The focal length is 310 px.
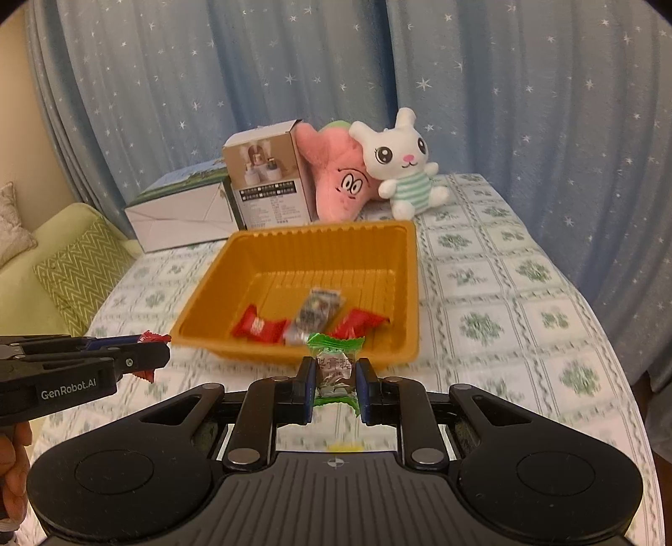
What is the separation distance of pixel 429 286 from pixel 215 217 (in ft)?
1.352

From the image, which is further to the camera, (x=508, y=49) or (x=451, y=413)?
(x=508, y=49)

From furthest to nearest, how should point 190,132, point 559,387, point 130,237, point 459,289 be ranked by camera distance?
point 130,237
point 190,132
point 459,289
point 559,387

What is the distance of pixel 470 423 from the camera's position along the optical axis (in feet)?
0.226

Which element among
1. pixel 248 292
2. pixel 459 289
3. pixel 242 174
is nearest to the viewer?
pixel 459 289

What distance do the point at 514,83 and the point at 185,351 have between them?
821 millimetres

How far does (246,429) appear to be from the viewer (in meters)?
0.067

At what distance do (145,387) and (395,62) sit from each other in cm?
72.9

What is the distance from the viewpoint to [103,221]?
1.084 meters

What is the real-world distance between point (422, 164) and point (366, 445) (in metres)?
0.433

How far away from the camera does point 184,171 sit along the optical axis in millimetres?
655

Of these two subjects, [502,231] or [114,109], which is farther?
[114,109]

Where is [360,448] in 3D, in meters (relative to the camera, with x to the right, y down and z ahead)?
(0.022, 0.142, 0.257)

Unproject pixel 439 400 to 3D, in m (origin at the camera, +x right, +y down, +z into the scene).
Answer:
(0.031, 0.033, 0.086)

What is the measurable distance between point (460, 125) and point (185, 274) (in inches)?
25.13

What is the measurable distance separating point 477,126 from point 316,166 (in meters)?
0.392

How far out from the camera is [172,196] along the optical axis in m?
0.536

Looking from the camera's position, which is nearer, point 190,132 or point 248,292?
point 248,292

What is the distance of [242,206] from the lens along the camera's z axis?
1.862 feet

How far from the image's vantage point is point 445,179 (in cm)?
63.5

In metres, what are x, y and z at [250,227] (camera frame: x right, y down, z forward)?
(-0.167, -0.126, 0.597)

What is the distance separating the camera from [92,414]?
317 mm

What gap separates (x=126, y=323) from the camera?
1.482ft
